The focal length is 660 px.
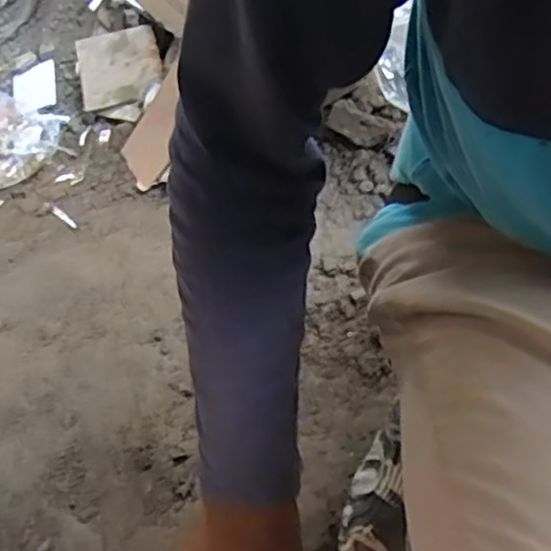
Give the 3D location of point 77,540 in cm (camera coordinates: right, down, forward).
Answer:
(-18.7, 24.9, 62.5)

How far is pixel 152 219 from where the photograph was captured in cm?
93.6

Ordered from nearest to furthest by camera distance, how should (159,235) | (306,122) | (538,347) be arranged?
(538,347)
(306,122)
(159,235)

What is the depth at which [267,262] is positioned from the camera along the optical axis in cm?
39.6

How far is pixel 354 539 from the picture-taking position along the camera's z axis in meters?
0.581

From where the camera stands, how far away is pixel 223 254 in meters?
0.387

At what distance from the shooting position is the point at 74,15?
122.0 centimetres

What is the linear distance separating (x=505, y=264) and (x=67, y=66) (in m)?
1.032

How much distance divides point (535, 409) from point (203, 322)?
19.9cm

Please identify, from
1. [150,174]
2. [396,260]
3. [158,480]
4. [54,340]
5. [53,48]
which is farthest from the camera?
[53,48]

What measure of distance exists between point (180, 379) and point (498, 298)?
1.499ft

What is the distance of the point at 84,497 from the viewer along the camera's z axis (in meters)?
0.652

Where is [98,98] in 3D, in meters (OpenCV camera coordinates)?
(-0.300, -0.301, 1.081)

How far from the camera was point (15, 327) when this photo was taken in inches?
30.95

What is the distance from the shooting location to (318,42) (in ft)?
0.990

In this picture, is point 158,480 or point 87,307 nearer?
point 158,480

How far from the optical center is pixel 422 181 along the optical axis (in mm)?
447

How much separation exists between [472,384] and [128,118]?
2.952ft

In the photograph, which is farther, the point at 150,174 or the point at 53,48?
the point at 53,48

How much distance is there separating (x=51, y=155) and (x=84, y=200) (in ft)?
0.445

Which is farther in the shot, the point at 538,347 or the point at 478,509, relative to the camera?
the point at 538,347

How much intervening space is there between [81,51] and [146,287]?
1.734 ft

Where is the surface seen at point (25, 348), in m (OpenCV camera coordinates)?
(-0.297, 0.088, 0.763)
